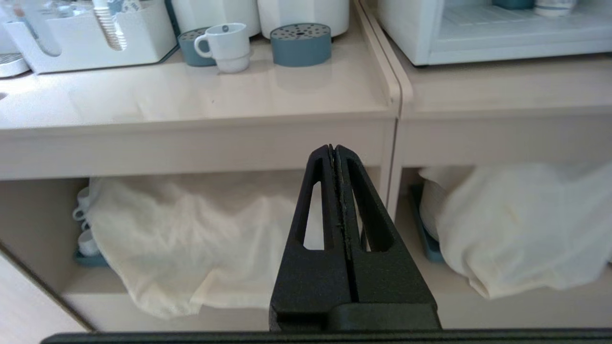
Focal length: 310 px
Which is closer: point [413, 187], the cup at [226, 46]?
cup at [226, 46]

Range to point [485, 48]? (in cm) Digits only.
49.4

From where this photo was taken, how far away is point [154, 185]? (in cm) Digits only.
79.5

